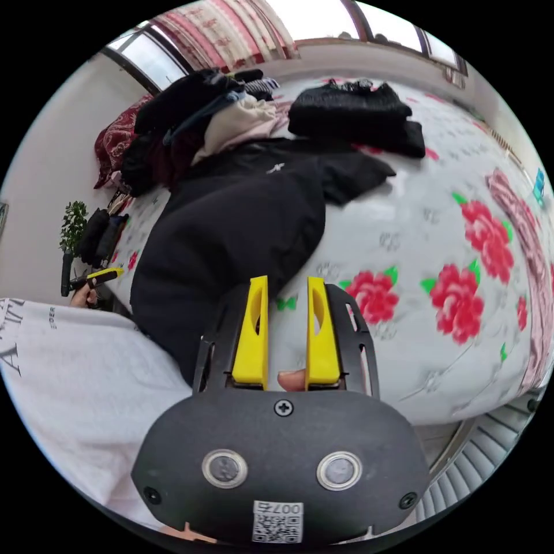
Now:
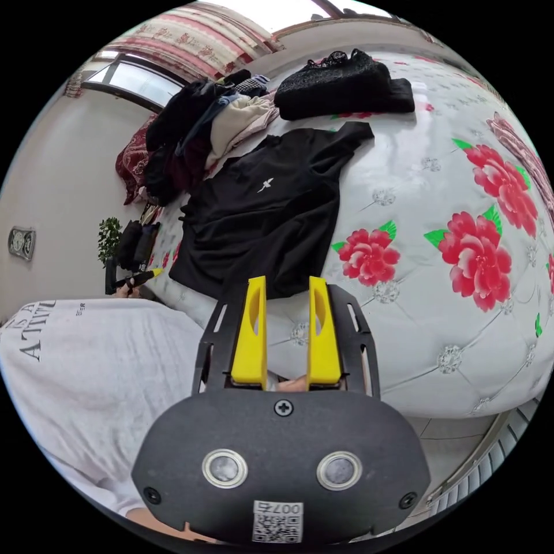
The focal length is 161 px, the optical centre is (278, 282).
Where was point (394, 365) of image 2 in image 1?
[388, 390]
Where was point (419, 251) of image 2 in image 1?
[413, 296]
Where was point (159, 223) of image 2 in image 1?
[127, 216]
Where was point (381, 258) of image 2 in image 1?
[382, 300]
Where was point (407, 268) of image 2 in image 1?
[403, 310]
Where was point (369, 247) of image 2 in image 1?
[372, 288]
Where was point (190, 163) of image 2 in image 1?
[176, 155]
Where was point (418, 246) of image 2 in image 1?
[413, 291]
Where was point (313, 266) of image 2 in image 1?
hidden
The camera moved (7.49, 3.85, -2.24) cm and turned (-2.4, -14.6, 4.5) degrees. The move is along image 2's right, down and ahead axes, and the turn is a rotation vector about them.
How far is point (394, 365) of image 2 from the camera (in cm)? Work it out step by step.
In image 1: (388, 390)
Lens distortion: too large to triangulate
Depth ≈ 16.0 cm
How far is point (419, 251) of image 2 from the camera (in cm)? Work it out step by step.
In image 1: (413, 296)
Lens distortion: too large to triangulate
Depth ≈ 17.0 cm
